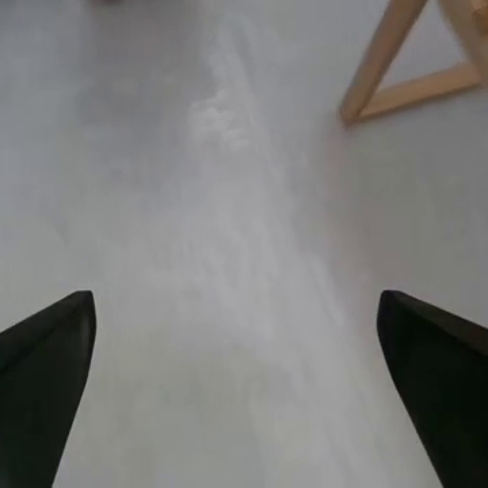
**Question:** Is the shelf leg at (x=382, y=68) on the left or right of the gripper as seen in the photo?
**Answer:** Right

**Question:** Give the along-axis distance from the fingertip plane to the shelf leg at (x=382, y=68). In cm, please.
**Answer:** 24.5 cm

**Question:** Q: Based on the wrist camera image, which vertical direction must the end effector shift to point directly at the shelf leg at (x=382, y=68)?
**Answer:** Up

